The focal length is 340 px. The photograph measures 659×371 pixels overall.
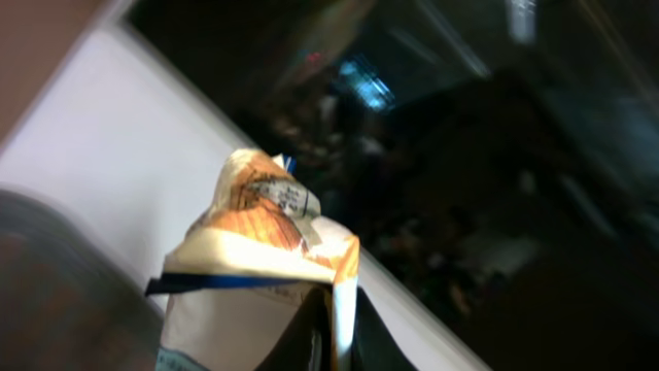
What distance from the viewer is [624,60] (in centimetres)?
77.4

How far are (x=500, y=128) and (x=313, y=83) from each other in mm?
463

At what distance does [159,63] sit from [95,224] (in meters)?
0.268

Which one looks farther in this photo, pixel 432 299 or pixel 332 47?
pixel 432 299

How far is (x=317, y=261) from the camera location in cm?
9.7

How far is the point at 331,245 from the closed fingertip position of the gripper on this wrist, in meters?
0.017

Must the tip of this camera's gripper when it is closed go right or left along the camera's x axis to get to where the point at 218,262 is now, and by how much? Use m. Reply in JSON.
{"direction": "left", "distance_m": 0.034}

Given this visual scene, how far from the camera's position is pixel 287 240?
0.336 feet

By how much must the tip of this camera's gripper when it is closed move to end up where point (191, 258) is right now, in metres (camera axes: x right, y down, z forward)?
(-0.044, -0.011, 0.012)

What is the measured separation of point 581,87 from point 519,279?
19.06 inches

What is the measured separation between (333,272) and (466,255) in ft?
2.539

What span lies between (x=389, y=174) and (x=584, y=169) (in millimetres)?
503

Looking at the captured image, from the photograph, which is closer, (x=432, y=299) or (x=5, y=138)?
(x=5, y=138)

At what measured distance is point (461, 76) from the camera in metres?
0.757

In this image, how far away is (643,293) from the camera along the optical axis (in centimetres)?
87.3

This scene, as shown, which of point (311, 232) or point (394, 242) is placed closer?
point (311, 232)

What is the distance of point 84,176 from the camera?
1.601 ft

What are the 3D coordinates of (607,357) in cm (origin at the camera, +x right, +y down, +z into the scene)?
(70.4, 43.7, 84.7)

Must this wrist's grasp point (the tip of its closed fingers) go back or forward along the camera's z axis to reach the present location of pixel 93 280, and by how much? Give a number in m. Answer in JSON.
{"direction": "forward", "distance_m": 0.236}

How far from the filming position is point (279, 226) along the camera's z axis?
0.107m

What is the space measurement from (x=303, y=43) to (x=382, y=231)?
0.421 m

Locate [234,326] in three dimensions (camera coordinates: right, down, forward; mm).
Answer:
(-36, 52, 124)

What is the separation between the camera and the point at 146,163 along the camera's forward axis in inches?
20.43

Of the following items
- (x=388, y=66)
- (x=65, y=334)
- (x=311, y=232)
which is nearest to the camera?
(x=311, y=232)

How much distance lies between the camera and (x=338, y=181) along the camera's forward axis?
0.699 m

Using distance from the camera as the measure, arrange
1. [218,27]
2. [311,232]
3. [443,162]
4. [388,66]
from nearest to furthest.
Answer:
[311,232], [218,27], [388,66], [443,162]

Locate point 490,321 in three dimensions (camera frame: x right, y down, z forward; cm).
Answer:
(37.2, 31.6, 77.9)
